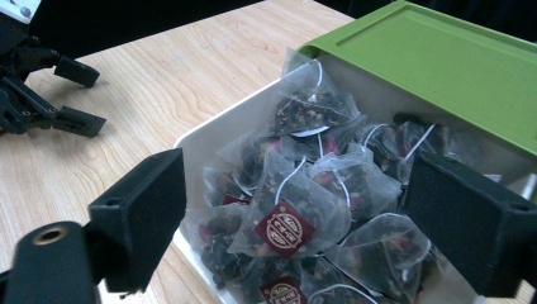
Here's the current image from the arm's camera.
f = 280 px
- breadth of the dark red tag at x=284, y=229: 2.0 centimeters
